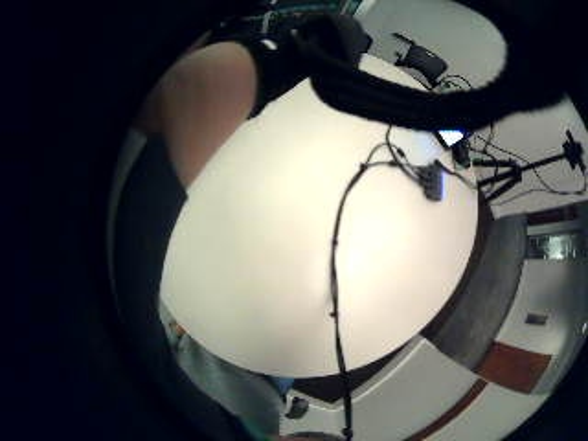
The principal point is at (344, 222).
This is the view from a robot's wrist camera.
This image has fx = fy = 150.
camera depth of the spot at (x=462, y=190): 357 mm
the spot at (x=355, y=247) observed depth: 268 mm
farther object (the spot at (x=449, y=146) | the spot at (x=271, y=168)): the spot at (x=449, y=146)
